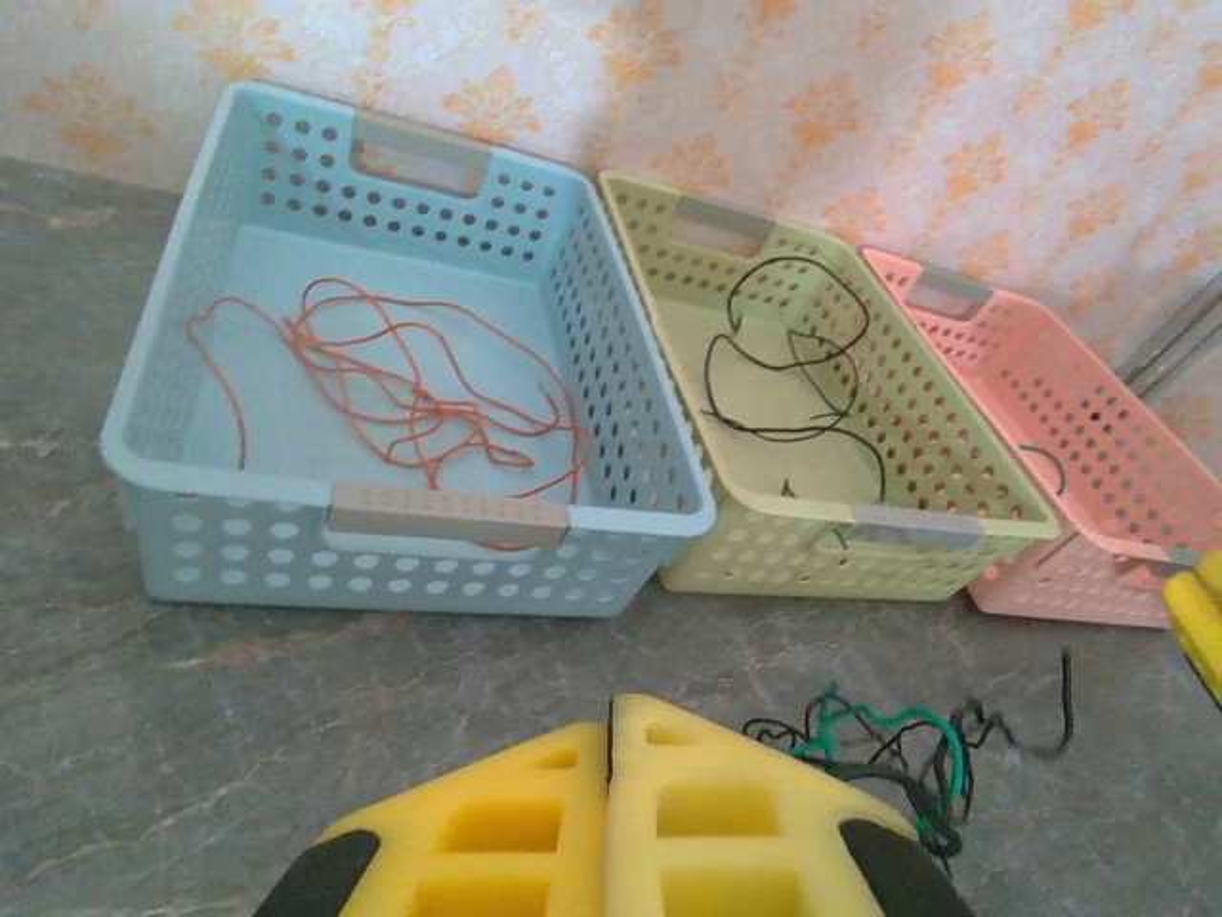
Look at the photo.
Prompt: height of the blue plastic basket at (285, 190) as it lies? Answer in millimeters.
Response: about 85mm

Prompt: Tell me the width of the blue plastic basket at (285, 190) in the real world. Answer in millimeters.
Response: about 213mm

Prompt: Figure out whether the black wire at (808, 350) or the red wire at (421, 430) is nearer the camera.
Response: the red wire

